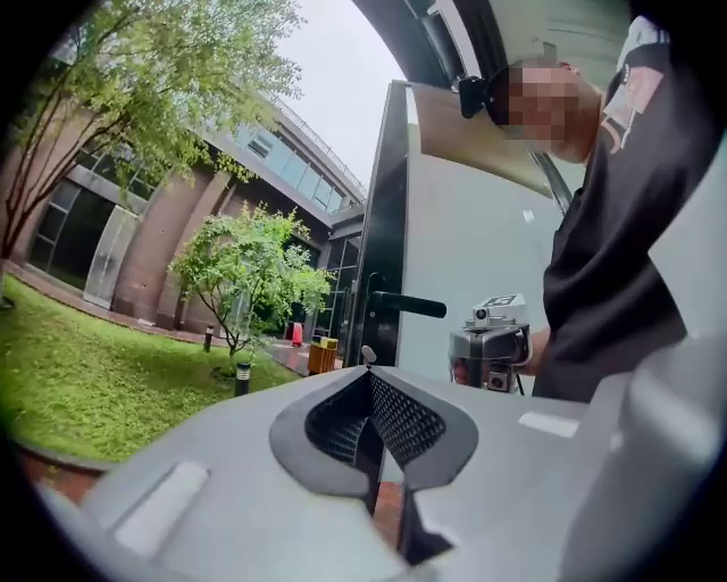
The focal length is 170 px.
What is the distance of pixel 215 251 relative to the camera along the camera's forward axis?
195.6 cm

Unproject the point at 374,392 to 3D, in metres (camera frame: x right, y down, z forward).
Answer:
(0.005, 0.064, 0.096)

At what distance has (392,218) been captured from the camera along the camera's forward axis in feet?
1.478

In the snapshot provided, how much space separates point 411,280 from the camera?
40.7 cm

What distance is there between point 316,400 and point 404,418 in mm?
44

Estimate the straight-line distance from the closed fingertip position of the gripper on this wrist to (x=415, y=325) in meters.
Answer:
0.292

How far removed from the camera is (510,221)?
41.6 cm

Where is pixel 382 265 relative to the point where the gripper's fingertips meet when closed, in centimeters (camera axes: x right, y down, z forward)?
(3.3, -11.0, 30.7)

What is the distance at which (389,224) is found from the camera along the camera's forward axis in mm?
446

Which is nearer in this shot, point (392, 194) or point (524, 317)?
point (524, 317)

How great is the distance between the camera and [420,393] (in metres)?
0.073

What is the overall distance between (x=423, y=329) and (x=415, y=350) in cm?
5.2

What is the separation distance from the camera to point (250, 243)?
81.36 inches

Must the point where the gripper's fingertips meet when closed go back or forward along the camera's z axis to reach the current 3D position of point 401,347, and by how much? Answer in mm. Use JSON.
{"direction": "forward", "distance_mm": 259}

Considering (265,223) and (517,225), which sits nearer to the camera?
(517,225)

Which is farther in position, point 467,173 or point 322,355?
point 322,355

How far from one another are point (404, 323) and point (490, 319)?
0.620 ft

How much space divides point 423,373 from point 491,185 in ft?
2.057

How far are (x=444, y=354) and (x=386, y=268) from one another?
0.242 metres

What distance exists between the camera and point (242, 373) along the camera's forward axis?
1334 mm

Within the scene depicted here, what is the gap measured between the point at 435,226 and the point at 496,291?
0.774 ft

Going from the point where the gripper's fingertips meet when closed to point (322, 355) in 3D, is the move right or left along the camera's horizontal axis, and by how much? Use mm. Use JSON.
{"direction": "left", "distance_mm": 765}

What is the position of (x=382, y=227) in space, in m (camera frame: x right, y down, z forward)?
(0.045, -0.162, 0.443)

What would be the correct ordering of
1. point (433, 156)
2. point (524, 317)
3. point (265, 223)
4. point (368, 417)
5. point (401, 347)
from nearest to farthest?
point (368, 417) < point (524, 317) < point (401, 347) < point (433, 156) < point (265, 223)

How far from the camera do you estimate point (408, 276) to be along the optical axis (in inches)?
16.12

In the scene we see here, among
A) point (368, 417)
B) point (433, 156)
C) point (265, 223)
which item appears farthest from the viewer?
point (265, 223)

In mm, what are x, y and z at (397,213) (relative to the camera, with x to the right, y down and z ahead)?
(89, -212, 455)
